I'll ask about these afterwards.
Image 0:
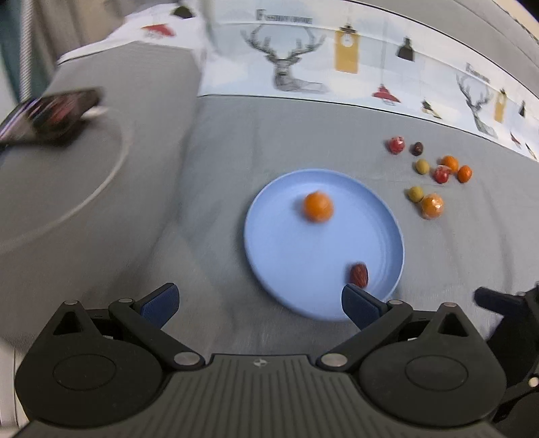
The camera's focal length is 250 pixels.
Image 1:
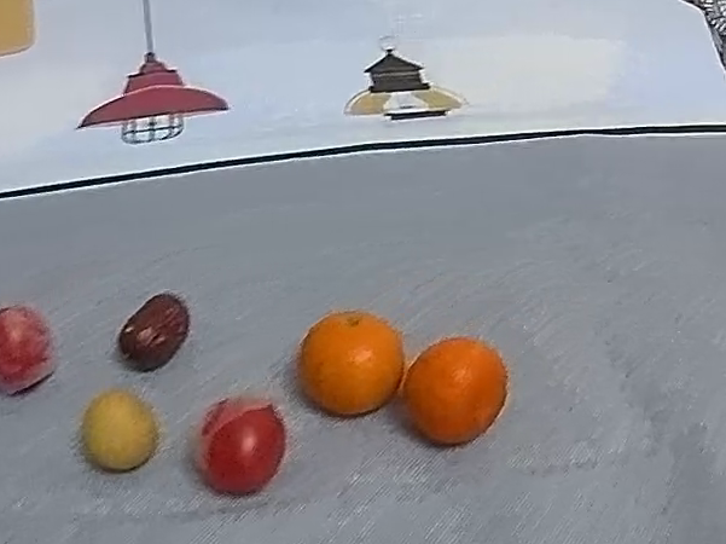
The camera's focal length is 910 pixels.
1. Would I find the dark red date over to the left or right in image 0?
Right
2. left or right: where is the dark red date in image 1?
Left
